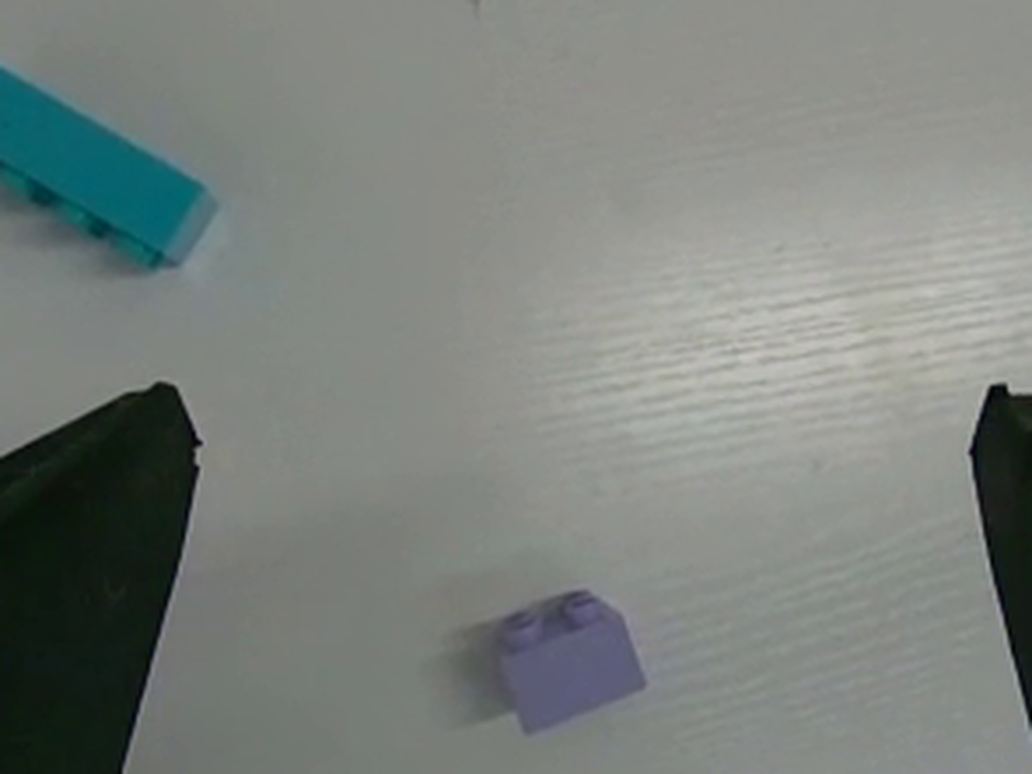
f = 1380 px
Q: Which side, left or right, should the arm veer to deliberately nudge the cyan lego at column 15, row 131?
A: Left
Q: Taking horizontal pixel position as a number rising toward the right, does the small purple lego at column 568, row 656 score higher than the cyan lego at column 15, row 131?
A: Yes
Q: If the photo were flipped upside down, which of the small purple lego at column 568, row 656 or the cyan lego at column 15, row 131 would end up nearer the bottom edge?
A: The cyan lego
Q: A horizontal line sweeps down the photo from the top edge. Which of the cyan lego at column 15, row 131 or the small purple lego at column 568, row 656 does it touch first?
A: The cyan lego
